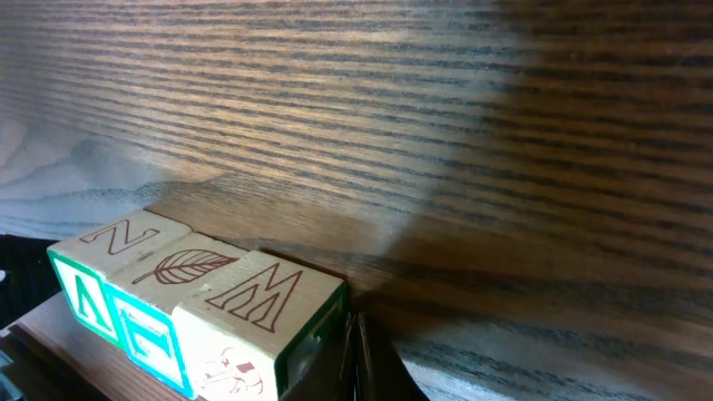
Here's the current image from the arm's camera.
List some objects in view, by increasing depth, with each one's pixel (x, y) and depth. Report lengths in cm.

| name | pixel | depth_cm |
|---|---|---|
| wooden alphabet block | [251, 331] | 7.7 |
| wooden alphabet block | [142, 297] | 8.9 |
| wooden alphabet block | [82, 263] | 10.1 |

